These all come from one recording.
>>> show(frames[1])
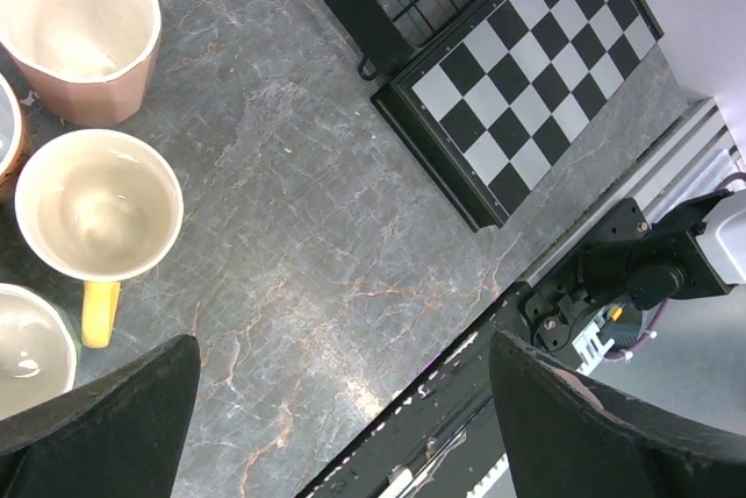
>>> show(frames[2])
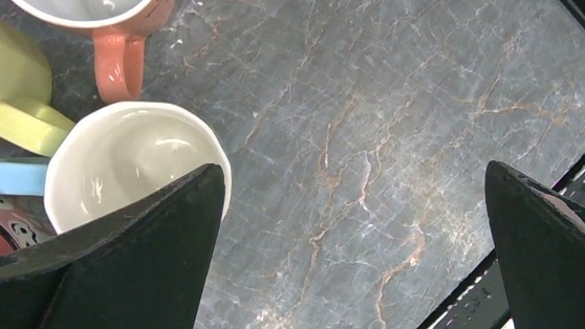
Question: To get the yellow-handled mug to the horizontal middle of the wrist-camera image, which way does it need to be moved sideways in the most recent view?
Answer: Right.

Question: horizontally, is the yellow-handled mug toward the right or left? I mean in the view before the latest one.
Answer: Left.

